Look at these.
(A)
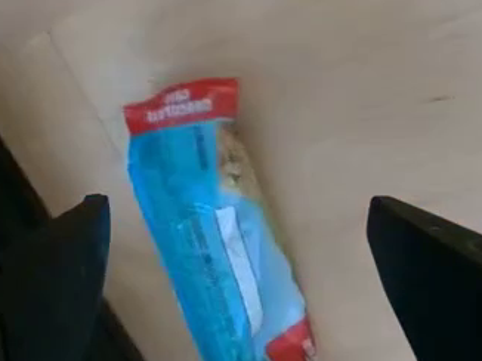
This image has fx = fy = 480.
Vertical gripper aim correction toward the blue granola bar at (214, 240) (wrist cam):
down
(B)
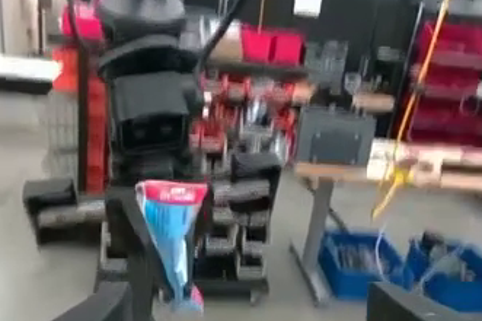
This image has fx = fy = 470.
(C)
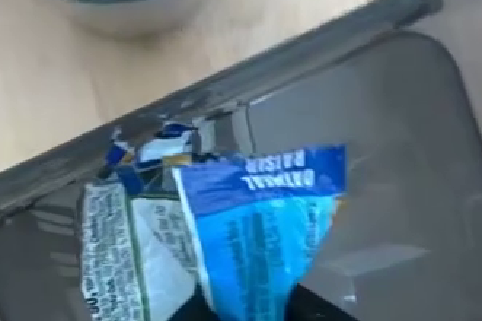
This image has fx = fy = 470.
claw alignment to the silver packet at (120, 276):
left: 3.0cm, up: 0.6cm
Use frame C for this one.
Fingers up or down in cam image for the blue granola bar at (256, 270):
up
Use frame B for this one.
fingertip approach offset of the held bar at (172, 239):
17.3cm
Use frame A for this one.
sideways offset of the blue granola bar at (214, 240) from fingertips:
left: 0.5cm
